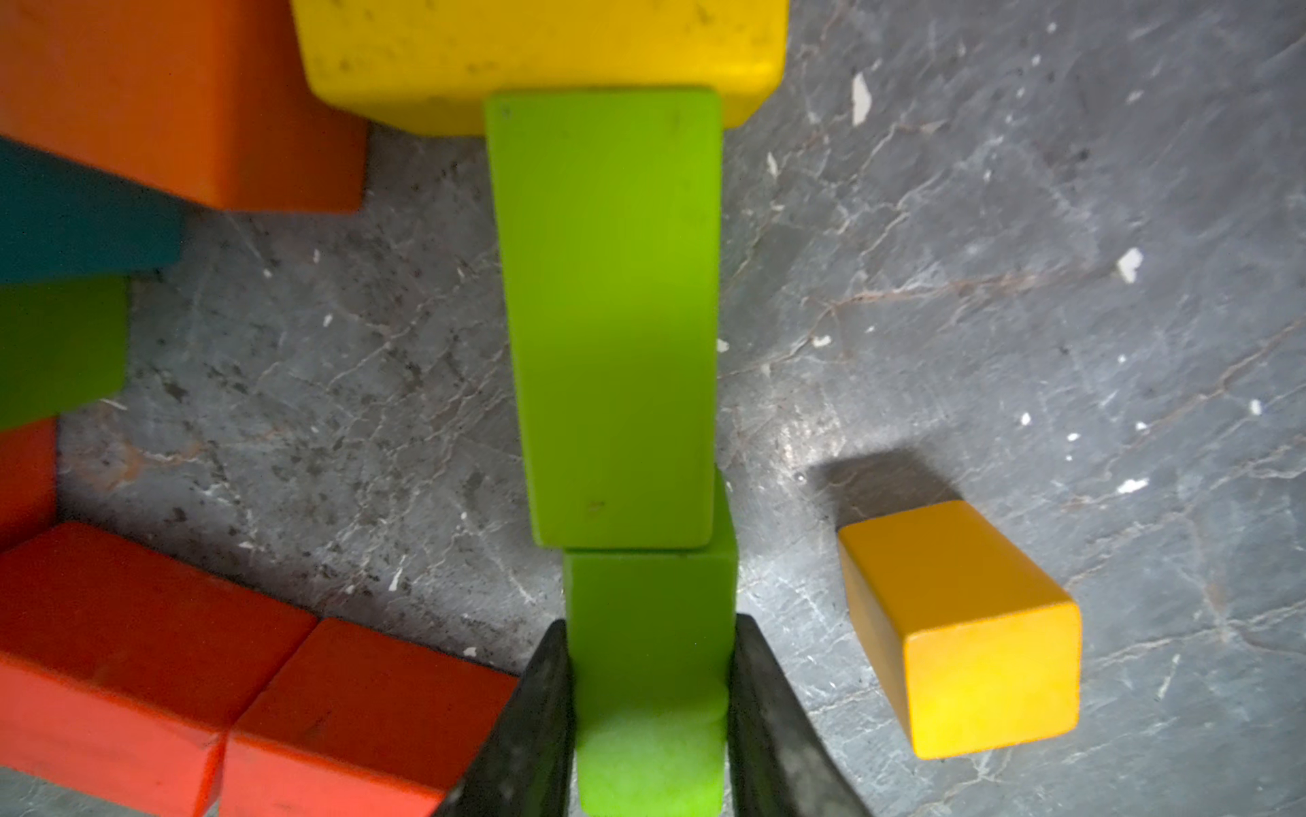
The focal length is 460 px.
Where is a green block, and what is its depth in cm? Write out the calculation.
Location: (655, 679)
Edges: (568, 645), (732, 645)
Size in pixels = 732 − 568 = 164 px
Real size ≈ 2.9 cm
Depth = focal length × real size ÷ size in pixels = 460 × 2.9 ÷ 164 = 8.1 cm
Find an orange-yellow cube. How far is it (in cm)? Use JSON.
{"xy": [963, 619], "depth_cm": 7.6}
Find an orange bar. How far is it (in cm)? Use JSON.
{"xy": [160, 92], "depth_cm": 5.5}
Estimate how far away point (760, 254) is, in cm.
8.7
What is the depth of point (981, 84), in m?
0.078
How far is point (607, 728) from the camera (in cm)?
8.6
